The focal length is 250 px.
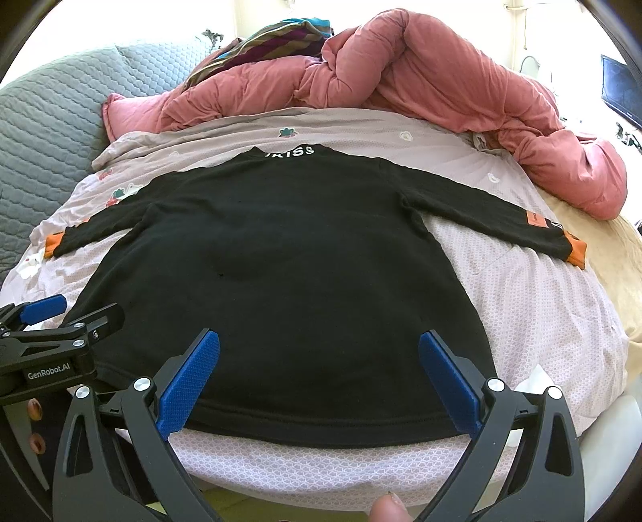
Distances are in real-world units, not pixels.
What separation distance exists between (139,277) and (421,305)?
0.935 feet

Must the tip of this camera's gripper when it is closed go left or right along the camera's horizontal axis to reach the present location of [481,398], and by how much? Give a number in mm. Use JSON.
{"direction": "right", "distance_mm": 51}

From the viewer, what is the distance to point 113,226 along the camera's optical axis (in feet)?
1.004

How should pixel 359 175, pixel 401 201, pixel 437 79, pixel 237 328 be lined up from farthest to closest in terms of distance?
pixel 437 79 > pixel 359 175 > pixel 401 201 > pixel 237 328

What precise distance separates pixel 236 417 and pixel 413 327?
0.146 metres

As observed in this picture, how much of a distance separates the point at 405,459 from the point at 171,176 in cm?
53.5

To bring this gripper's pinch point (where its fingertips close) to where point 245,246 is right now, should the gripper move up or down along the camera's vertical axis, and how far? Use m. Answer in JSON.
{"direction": "up", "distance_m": 0.055}

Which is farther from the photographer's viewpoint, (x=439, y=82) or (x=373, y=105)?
(x=373, y=105)

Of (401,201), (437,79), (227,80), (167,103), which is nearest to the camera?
(401,201)

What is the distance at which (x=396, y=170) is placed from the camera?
0.391 m

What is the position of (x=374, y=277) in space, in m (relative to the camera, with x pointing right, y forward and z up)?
(0.050, 0.218, -0.012)

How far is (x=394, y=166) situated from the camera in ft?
1.317

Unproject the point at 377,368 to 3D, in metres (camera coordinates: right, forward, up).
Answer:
(0.041, 0.157, -0.072)

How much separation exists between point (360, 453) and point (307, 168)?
39.6 centimetres

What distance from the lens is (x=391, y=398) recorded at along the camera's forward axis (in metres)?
0.142

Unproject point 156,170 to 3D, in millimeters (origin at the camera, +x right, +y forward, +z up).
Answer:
(-376, 449, 218)

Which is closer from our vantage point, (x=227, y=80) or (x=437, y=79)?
(x=437, y=79)

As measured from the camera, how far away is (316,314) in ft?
0.633

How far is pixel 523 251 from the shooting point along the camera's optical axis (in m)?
0.243

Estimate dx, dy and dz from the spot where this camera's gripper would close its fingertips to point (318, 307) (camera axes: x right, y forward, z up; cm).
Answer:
(-0.1, 6.8, 0.2)

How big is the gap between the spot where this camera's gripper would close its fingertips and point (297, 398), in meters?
0.058

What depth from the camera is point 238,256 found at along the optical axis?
0.805 feet

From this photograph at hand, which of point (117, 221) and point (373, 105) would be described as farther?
point (373, 105)

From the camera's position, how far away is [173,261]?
238 millimetres

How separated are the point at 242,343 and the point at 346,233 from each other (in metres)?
0.161

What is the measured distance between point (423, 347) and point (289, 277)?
14.3cm

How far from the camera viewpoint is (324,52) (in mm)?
517
